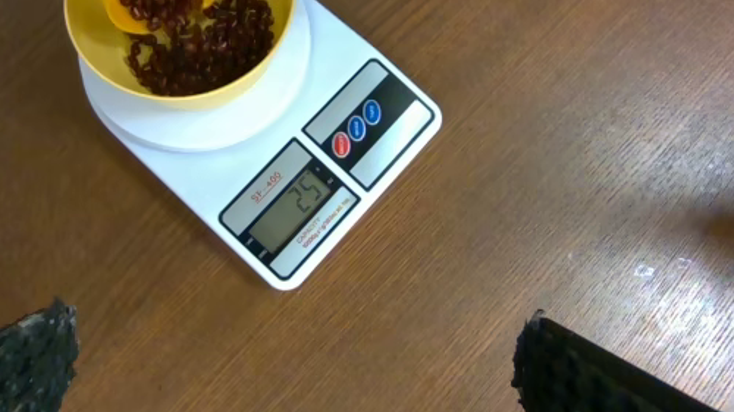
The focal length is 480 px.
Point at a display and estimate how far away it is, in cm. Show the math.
Pixel: (304, 197)
Edges: (259, 243), (319, 180)
Apparent size = √((319 - 259)² + (243 - 180)²) = 87 px
Physical size ≈ 5.2 cm
Depth = focal length × physical size / apparent size = 480 × 5.2 / 87 = 28.7 cm
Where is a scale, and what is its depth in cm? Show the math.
Pixel: (281, 163)
Edges: (173, 190), (337, 19)
Apparent size = √((337 - 173)² + (190 - 19)²) = 237 px
Physical size ≈ 15.1 cm
Depth = focal length × physical size / apparent size = 480 × 15.1 / 237 = 30.6 cm
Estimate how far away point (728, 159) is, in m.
0.312
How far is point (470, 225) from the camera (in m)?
0.301
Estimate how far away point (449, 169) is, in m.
0.310
